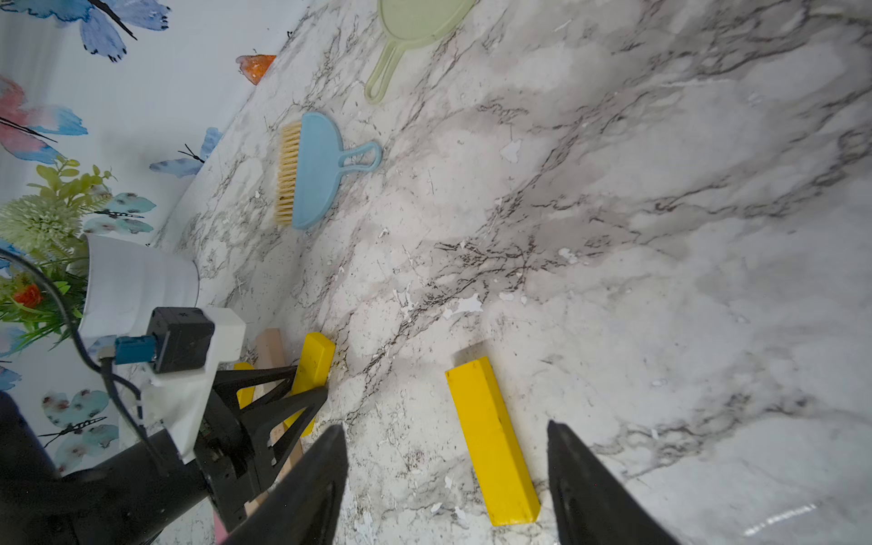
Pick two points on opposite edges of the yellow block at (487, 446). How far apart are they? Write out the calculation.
True size ≈ 3.2 cm
Endpoints: (469, 452), (515, 437)
Size in pixels = √((515 - 469)² + (452 - 437)²) = 48 px
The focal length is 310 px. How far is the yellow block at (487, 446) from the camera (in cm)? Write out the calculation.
Distance from the camera = focal length × true size / size in pixels = 310 × 3.2 / 48 = 20.7 cm
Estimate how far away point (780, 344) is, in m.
0.142
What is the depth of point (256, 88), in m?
0.427
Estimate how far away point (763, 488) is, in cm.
14.0
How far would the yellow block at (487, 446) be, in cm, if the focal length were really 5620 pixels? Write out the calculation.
Distance from the camera = focal length × true size / size in pixels = 5620 × 3.2 / 48 = 374.7 cm
